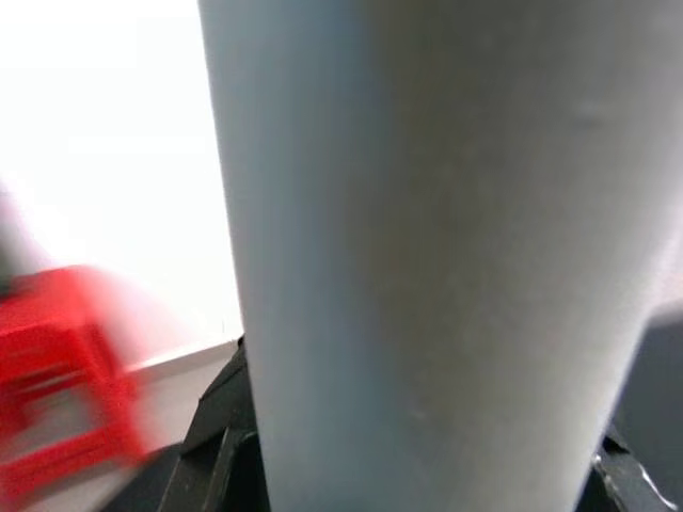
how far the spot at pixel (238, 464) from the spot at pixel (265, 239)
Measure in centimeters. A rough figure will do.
4 cm
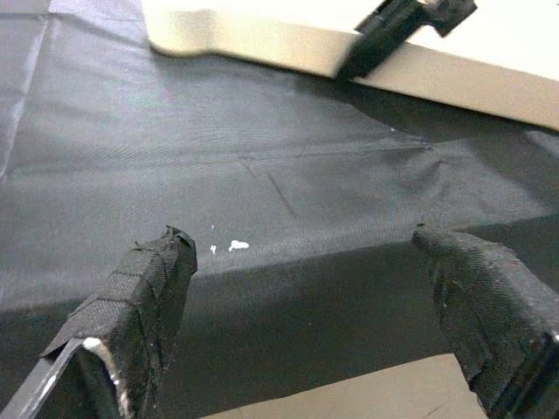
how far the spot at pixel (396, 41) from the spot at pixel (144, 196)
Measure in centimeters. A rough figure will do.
20 cm
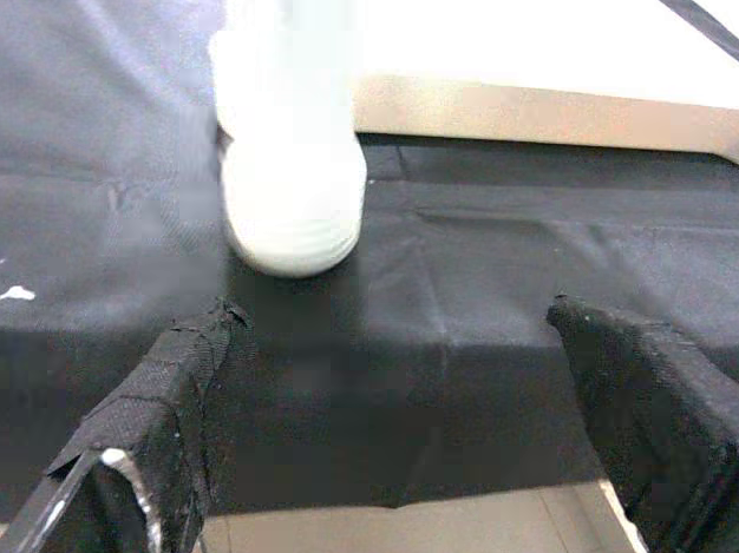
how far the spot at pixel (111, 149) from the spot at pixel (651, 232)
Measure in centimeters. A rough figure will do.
31 cm
